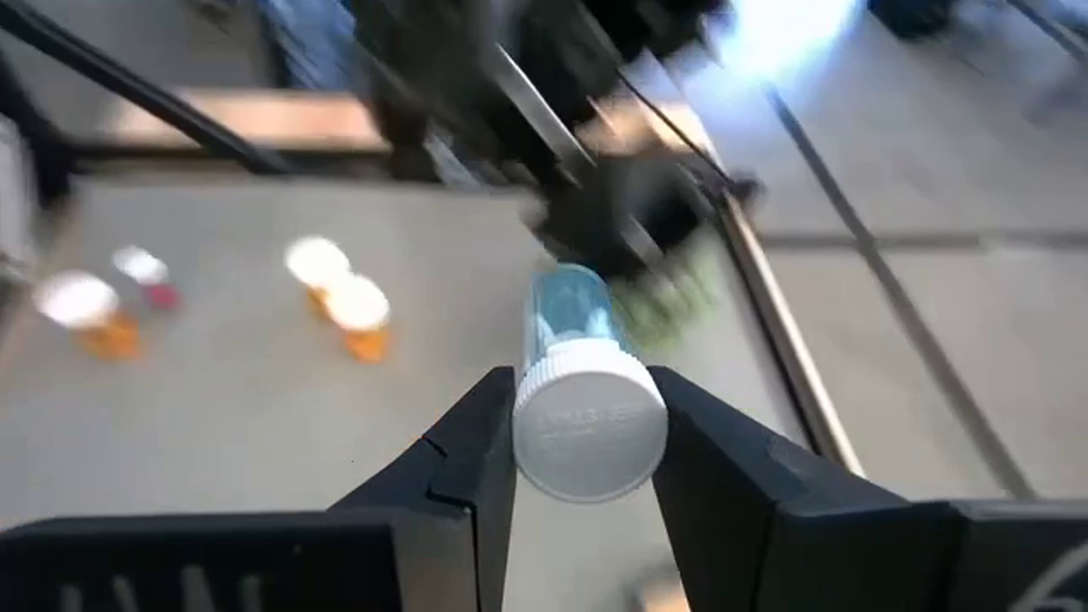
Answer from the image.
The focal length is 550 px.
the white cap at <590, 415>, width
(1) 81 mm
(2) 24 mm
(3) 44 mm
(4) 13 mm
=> 2
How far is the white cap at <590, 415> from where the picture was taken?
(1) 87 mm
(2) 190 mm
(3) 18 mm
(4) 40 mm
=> 1
